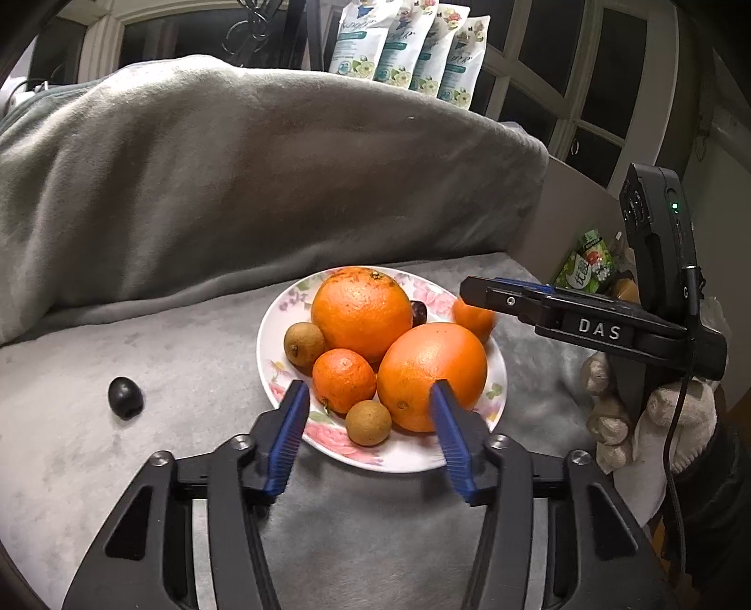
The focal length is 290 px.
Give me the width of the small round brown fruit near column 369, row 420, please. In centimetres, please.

Around 2.4cm.

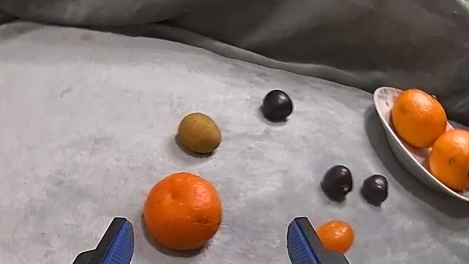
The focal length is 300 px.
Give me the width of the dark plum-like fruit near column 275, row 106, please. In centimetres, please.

Around 2.7cm.

